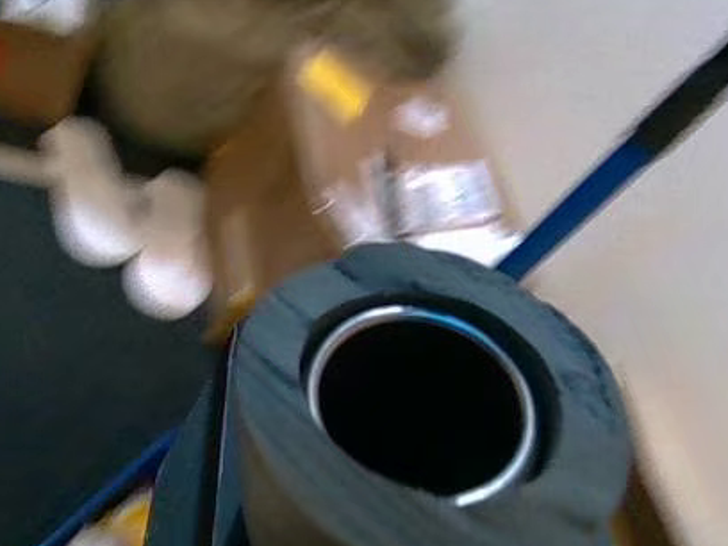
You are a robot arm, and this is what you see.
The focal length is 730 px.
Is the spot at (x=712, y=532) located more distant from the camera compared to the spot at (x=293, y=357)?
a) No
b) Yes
b) Yes
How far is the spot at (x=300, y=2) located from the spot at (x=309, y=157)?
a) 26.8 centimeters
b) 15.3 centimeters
a) 26.8 centimeters
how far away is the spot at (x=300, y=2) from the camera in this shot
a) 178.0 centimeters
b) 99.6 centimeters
b) 99.6 centimeters
